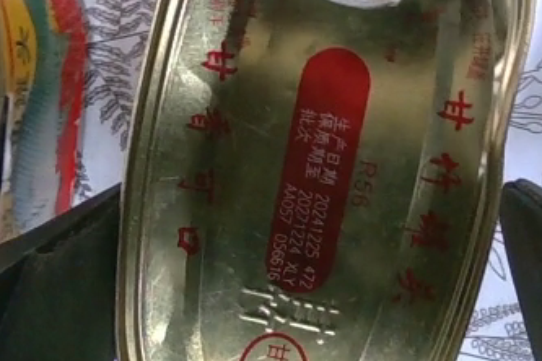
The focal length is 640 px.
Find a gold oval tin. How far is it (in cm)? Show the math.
Pixel: (323, 127)
Endpoints: (135, 108), (500, 175)
Span in the image = √((500 - 135)² + (175 - 108)²) = 371 px
Physical span ≈ 6.8 cm
Distance from the camera = focal length · physical span / span in the image = 640 · 6.8 / 371 = 11.7 cm
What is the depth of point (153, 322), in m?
0.120
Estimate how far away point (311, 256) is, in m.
0.120
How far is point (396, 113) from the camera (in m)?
0.116
